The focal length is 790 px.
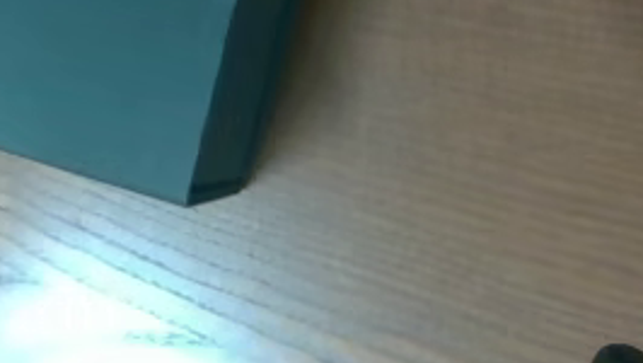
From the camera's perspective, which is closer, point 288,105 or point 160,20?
point 160,20

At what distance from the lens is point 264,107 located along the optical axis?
1.036 ft

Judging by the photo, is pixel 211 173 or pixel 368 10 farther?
pixel 368 10

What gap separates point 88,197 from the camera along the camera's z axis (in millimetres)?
333

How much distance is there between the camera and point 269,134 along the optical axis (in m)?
0.323

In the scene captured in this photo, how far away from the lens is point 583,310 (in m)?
0.310

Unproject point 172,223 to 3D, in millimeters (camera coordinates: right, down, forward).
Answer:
(-63, 18, 329)

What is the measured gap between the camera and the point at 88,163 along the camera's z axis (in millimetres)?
247

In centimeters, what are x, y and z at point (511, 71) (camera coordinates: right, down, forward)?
(7.0, -4.2, 31.0)

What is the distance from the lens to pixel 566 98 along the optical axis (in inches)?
12.13

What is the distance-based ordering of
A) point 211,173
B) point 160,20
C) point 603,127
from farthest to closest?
point 603,127 → point 211,173 → point 160,20

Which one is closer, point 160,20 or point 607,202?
point 160,20

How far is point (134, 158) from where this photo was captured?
9.65 inches

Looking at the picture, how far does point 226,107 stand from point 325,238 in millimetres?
84

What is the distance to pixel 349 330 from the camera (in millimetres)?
321

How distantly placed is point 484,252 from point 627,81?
81 mm

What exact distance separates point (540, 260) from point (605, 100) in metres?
0.063

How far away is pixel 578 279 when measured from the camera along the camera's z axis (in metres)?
0.310

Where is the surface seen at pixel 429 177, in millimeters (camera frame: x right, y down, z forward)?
(40, -2, 315)

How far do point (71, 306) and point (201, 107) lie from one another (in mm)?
142

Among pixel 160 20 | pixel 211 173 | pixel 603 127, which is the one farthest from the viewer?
pixel 603 127

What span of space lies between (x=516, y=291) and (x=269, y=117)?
0.115 meters

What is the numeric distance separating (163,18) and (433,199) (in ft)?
0.431
